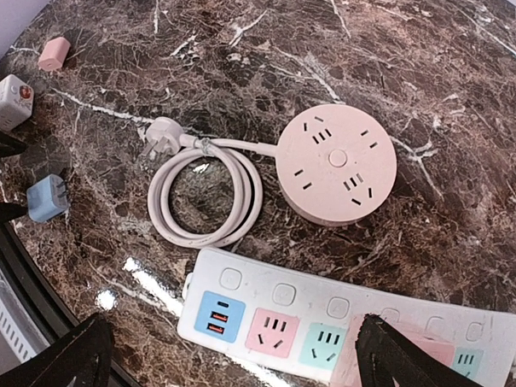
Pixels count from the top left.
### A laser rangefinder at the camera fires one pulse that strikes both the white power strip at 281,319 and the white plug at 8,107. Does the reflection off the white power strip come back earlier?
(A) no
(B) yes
B

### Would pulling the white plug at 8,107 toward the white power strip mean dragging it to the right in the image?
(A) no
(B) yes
B

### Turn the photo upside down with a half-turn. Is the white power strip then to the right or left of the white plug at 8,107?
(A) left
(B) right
A

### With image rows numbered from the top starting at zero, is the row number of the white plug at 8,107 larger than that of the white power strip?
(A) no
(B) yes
A

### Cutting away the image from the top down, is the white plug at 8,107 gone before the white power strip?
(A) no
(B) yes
B

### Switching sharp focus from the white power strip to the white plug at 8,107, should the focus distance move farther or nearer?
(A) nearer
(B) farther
B

